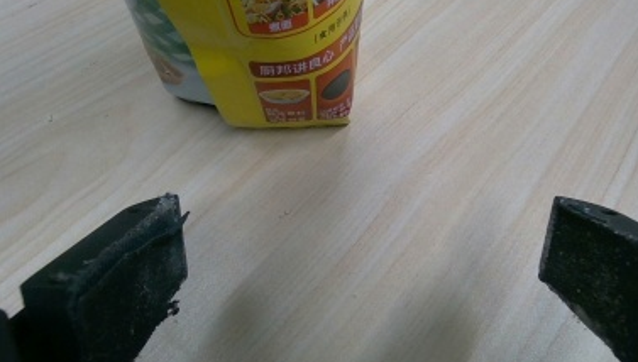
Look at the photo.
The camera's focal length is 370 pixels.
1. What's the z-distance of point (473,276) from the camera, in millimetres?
120 mm or so.
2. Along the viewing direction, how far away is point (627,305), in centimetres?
Point (627,305) sits about 6.6 cm away.
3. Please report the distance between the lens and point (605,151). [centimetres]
It's about 14.4 cm away.
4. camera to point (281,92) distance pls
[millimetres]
Approximately 114 mm.
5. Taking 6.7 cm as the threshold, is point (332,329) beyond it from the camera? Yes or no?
Yes.
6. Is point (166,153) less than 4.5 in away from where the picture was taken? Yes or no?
No.
